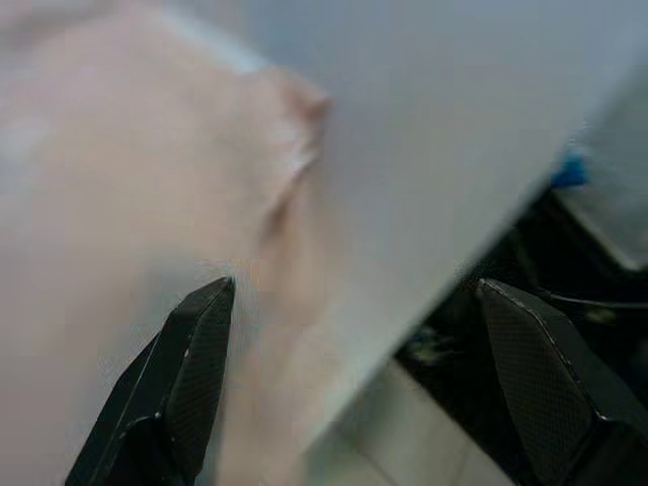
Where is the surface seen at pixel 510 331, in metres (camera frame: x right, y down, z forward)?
(0.042, 0.021, 0.093)

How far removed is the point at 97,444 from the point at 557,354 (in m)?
0.08

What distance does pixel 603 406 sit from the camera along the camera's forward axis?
0.07m

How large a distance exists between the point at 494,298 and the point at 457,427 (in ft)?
3.07

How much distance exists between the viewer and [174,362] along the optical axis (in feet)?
0.25

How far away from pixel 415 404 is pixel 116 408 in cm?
92.0

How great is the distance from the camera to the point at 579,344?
0.08 meters

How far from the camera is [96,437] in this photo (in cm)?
6.5

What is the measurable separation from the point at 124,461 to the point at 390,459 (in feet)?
2.94

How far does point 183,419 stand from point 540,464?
0.223 feet

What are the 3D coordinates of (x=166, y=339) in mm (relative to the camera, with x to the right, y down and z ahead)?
(-31, 19, 78)

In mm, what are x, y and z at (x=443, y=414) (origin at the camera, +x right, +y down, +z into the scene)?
(260, 387, 907)

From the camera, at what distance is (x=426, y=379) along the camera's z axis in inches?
35.90

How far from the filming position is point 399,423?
87.3cm

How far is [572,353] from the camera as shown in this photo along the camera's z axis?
7.7 cm

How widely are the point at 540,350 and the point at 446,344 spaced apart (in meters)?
0.86

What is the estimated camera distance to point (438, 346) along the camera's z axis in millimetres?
894

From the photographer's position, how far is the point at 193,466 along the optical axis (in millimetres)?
77
